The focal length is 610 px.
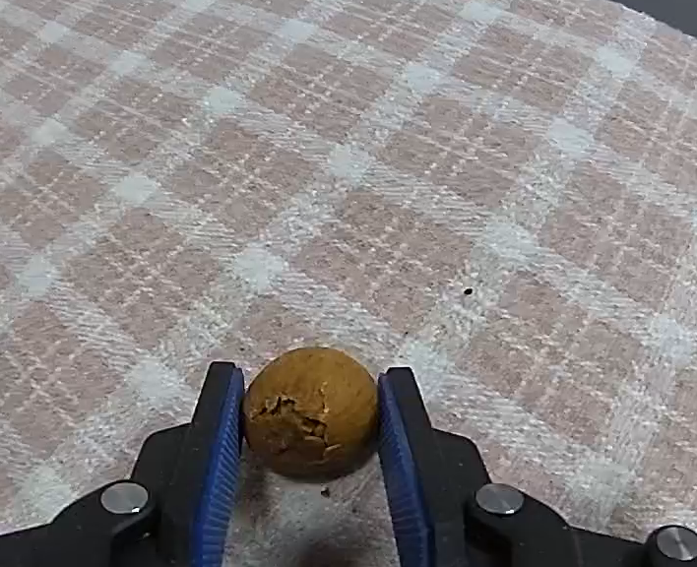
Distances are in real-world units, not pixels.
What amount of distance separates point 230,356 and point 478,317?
5.9 centimetres

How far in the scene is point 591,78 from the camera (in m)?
0.17

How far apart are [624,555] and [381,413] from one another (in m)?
0.05

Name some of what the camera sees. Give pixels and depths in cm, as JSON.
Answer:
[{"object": "small brown cracked fruit", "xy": [310, 413], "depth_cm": 10.8}]

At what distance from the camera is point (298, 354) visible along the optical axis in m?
0.12

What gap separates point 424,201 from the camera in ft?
0.51

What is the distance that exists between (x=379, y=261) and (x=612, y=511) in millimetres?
81

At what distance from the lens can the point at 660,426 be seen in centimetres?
12.1

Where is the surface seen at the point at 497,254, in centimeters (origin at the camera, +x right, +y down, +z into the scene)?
(3.7, -0.7, 14.5)

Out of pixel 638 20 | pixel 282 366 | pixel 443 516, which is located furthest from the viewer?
pixel 638 20

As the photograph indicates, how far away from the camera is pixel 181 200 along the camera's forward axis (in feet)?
0.54

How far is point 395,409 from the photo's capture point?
0.354 feet

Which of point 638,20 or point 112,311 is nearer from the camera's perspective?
point 112,311

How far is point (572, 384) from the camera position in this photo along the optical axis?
5.07 inches

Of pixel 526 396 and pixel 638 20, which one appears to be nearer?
pixel 526 396

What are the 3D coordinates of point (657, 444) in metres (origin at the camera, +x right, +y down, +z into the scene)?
(0.069, 0.037, 0.120)

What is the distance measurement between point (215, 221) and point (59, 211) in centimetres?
5.2

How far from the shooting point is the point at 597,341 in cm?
13.3
